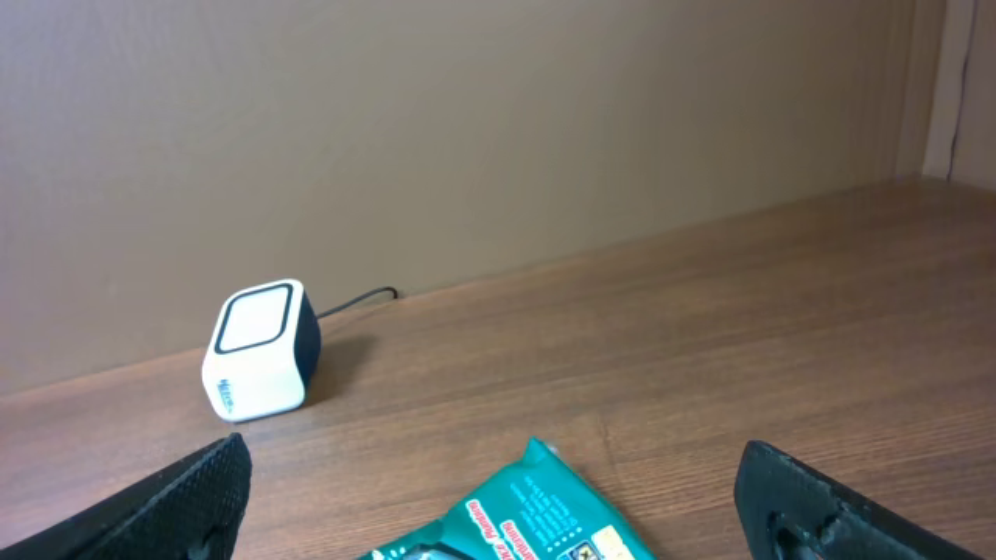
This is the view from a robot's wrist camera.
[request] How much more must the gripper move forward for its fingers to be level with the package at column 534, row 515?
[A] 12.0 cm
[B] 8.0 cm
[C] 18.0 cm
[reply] [A]
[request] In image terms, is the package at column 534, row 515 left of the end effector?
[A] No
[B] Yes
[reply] [A]
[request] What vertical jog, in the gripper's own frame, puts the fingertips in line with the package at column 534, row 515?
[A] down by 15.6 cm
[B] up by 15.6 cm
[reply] [A]
